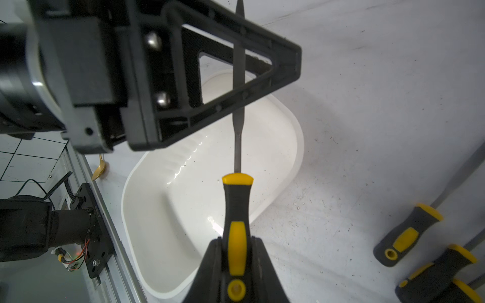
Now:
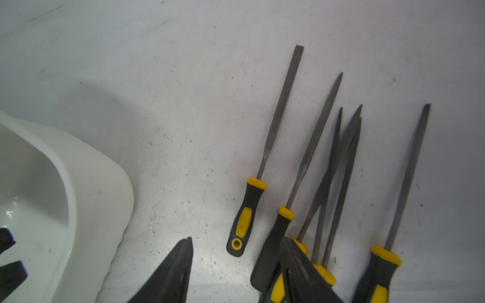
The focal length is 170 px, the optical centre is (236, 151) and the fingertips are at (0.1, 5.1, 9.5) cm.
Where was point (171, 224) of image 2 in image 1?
[316, 209]
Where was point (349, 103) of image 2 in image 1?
out of view
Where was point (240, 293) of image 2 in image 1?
[371, 298]
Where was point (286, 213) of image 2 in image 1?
[467, 254]
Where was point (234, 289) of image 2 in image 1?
[365, 292]
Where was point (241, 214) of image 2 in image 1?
[404, 232]
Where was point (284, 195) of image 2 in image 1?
[460, 236]
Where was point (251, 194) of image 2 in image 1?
[422, 219]
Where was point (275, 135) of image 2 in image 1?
[467, 177]
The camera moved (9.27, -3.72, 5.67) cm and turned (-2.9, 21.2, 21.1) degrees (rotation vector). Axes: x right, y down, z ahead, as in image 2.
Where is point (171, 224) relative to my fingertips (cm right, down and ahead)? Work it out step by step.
Same point in image 1: (316, 209)
Lens distortion: small
Corrected for the turn = (316, 209) rotated by (2.9, -21.2, -21.1) degrees = (260, 176)
Disparity in x = 260 − 171 = 89 px
Pixels from centre = 260 − 236 = 24 px
Depth = (focal length × move right − pixels from centre × move ahead) / disparity = (170 × 9.27 − 24 × 5.67) / 89 = (1575.9 − 136.08) / 89 = 1439.82 / 89 = 16.2 cm
Right of the camera ≈ -6.2 cm
Down from the camera ≈ 6.5 cm
Offset = (right, down, depth) − fingertips = (-6.2, 6.5, 16.2) − (0.1, 5.1, 9.5) = (-6.3, 1.4, 6.7) cm
Between the fingers? no
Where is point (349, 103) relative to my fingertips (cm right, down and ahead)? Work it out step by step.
Same point in image 1: out of view, so can't triangulate
Estimated depth ≈ 14.7 cm
Right of the camera ≈ 9.8 cm
Down from the camera ≈ -3.9 cm
Offset = (right, down, depth) − fingertips = (9.8, -3.9, 14.7) − (0.1, 5.1, 9.5) = (9.7, -9.0, 5.2) cm
Between the fingers? no
